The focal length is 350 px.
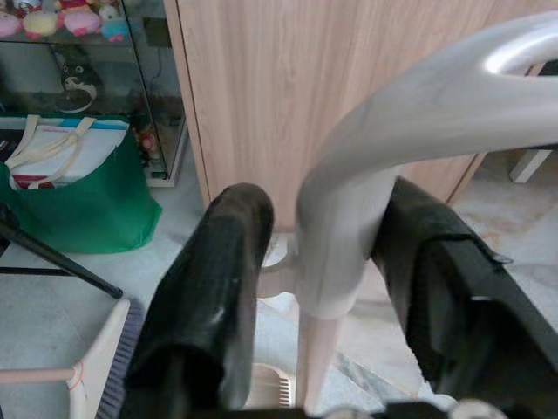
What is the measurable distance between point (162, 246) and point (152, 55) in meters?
0.482

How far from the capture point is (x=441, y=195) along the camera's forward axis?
2.599 feet

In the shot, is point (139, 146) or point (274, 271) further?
point (139, 146)

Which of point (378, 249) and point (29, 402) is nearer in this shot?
point (378, 249)

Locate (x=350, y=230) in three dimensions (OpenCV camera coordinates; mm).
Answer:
(16, 5, 80)

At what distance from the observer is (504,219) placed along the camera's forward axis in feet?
3.425

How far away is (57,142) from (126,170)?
16.6 centimetres

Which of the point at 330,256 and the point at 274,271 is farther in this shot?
the point at 274,271

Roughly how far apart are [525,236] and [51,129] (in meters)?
1.290

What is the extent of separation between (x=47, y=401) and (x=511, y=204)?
129.6 centimetres

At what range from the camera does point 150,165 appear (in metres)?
1.000

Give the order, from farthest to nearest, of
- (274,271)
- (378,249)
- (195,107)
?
(195,107) → (274,271) → (378,249)

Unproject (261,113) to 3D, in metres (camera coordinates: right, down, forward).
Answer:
(-0.031, -0.164, 0.620)

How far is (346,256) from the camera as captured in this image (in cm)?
8.7

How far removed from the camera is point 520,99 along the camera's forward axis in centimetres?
6.1

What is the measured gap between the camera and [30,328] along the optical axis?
0.794m

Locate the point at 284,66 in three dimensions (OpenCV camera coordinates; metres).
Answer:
(0.008, -0.219, 0.553)

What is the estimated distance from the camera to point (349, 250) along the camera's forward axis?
86mm

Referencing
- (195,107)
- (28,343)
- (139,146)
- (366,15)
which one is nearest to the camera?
(366,15)

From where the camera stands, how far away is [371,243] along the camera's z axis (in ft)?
0.288

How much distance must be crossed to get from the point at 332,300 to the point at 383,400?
747 mm

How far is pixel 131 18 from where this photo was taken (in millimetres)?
736

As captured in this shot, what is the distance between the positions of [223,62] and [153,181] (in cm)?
57.1
